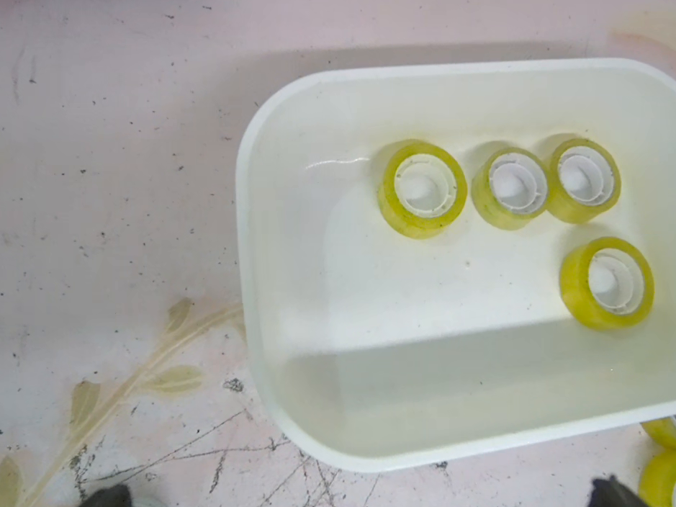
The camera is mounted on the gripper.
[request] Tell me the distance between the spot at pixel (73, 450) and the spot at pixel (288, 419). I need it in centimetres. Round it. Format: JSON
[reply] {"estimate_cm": 12}
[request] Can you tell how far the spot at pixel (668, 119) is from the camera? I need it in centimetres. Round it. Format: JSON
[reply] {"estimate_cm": 25}
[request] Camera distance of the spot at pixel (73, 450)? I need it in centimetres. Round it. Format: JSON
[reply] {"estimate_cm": 24}
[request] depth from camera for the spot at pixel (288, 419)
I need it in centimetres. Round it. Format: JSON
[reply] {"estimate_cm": 19}
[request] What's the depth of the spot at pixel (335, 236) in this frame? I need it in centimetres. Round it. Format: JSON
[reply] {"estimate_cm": 27}
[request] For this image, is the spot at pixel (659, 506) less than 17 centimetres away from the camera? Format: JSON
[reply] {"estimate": false}
